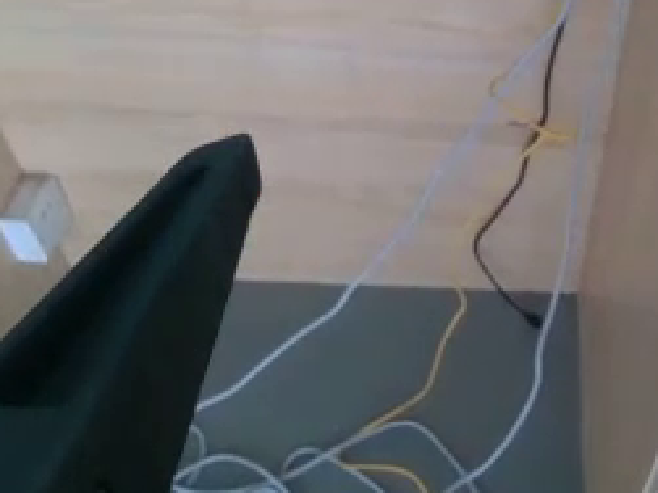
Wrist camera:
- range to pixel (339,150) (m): 1.107
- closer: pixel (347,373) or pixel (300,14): pixel (300,14)
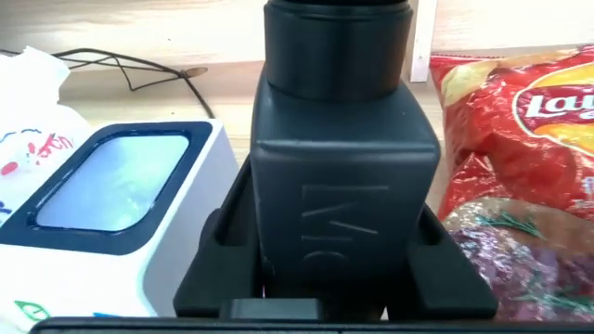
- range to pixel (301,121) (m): 0.061
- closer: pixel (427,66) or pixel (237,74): pixel (427,66)
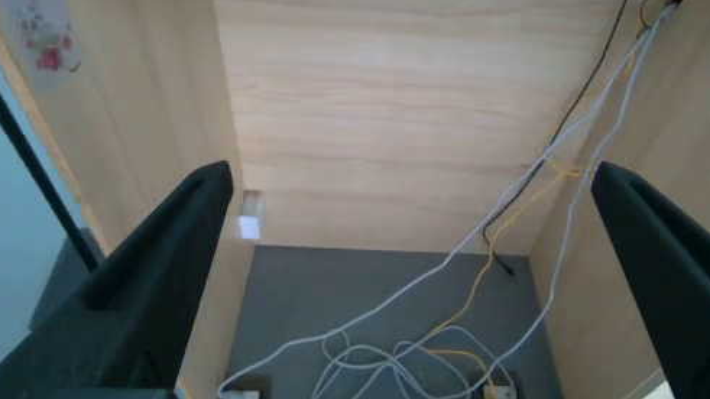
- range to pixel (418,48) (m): 0.869
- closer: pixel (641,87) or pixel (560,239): pixel (641,87)
